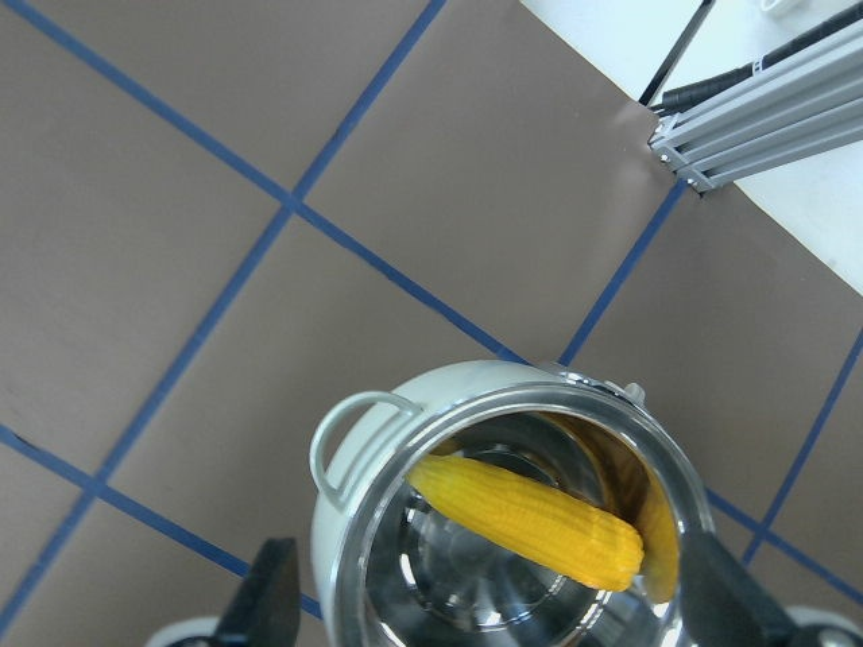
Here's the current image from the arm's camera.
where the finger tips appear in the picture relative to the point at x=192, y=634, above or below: above
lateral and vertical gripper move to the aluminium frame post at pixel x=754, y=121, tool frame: right by 8.1 in, up by 6.6 in
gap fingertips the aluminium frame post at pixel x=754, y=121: 15.3 in
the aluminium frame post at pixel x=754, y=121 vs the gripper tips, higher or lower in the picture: higher
